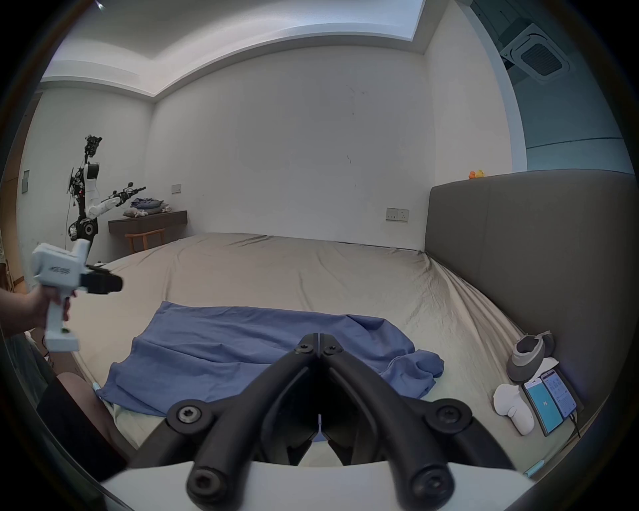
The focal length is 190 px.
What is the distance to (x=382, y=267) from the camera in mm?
906

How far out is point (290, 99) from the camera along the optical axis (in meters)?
1.207

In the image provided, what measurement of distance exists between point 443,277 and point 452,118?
1.037 meters

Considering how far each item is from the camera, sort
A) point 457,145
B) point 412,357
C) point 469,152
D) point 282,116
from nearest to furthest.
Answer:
point 412,357 → point 469,152 → point 457,145 → point 282,116

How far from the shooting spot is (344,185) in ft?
4.394

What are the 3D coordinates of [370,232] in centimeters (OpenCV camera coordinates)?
(39.1, -17.6, 139.8)

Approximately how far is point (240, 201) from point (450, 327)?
5.430 feet

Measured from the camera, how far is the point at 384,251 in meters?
1.228

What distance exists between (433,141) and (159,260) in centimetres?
203.7

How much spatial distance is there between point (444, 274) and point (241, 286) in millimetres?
908

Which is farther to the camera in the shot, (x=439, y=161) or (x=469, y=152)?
(x=439, y=161)

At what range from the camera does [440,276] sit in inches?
31.56

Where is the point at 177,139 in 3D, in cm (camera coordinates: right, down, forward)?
(-156.8, -128.9, 142.9)

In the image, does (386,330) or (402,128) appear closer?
(386,330)

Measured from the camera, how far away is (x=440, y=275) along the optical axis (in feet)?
2.661

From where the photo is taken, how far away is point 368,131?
3.928 feet

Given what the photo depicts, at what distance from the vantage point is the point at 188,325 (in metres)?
0.378

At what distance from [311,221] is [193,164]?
136.5 centimetres

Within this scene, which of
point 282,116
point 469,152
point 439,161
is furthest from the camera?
point 282,116

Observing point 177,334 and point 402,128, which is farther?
point 402,128

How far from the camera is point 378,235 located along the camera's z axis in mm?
1393

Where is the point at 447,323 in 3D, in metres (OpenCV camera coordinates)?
(0.366, 0.195, 0.440)

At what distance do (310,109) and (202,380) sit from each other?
1696mm
